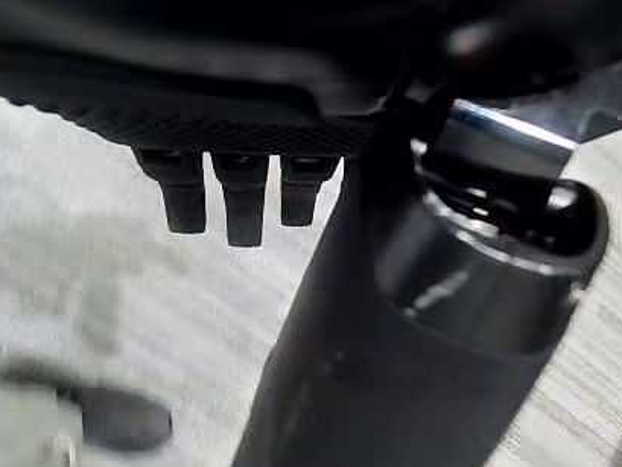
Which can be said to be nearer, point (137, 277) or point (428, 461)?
point (428, 461)

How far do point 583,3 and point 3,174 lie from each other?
1.908 ft

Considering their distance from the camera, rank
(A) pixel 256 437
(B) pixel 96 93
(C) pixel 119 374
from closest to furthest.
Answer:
(B) pixel 96 93 < (A) pixel 256 437 < (C) pixel 119 374

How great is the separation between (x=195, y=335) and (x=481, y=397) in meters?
0.515

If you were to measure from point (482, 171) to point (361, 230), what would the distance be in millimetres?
18

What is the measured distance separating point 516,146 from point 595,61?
0.041ft

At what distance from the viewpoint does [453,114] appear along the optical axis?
0.192 ft

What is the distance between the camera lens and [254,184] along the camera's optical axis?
13.0 centimetres

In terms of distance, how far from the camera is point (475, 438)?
7.1cm

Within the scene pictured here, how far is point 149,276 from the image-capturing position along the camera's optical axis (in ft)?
1.759

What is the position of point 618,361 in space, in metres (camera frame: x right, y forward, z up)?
(0.481, 0.739, -0.200)

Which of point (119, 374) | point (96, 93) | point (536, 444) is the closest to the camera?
point (96, 93)

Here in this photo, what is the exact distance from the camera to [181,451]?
1.731 ft

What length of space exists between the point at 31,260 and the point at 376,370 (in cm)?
53.4

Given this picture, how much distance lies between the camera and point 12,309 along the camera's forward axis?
48.9cm

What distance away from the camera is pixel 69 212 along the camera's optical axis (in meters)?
0.516

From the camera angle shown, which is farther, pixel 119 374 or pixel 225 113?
pixel 119 374

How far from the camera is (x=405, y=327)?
0.210ft

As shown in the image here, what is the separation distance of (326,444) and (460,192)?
0.154 ft

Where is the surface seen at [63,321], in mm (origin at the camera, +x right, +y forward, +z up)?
(-272, 502, -97)

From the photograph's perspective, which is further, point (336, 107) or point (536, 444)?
point (536, 444)

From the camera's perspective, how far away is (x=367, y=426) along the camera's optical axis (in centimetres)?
7.3

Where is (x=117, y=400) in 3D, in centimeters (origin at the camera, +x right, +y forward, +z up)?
(-21.4, 50.8, -18.6)
